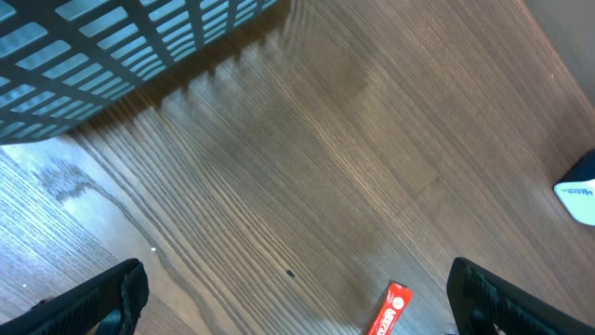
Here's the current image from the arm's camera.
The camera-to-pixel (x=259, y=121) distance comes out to 37.6 centimetres.
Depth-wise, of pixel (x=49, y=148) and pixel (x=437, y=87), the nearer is pixel (x=49, y=148).
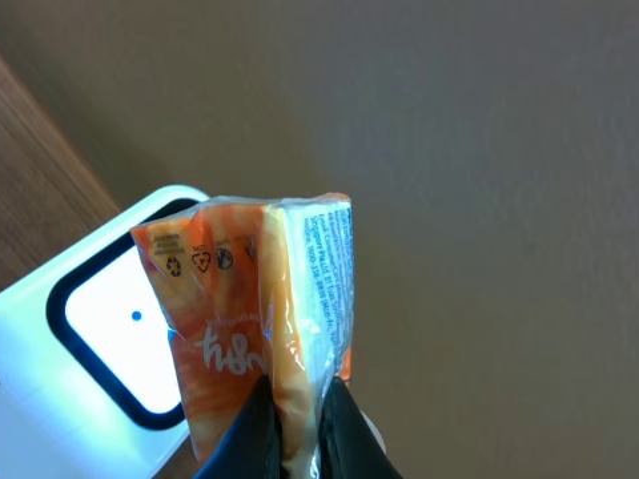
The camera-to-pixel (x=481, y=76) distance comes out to 20.7 centimetres.
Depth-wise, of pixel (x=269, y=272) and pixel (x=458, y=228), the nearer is pixel (x=269, y=272).
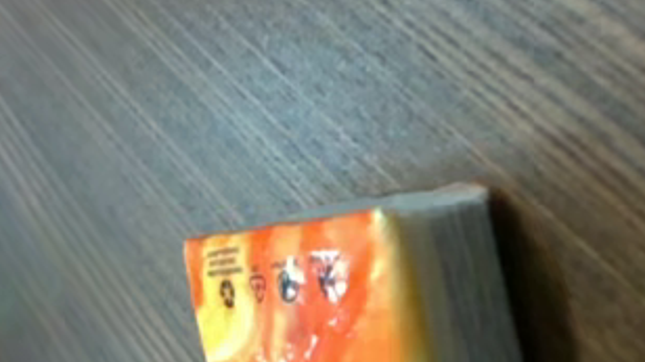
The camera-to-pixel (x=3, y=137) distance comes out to 22.0 centimetres.
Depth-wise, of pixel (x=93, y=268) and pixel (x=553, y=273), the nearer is pixel (x=553, y=273).
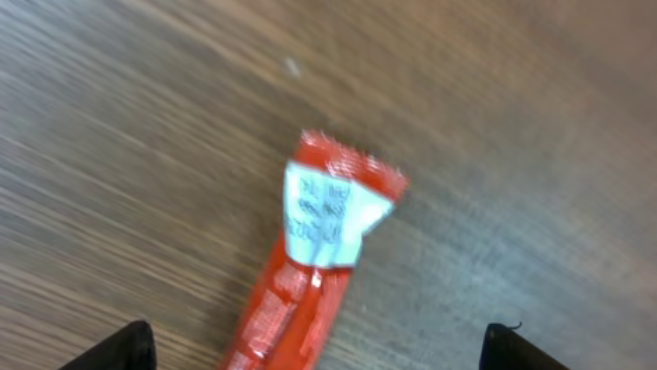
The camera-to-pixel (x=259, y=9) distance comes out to 12.0 centimetres.
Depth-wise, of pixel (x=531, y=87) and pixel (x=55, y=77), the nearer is pixel (x=55, y=77).
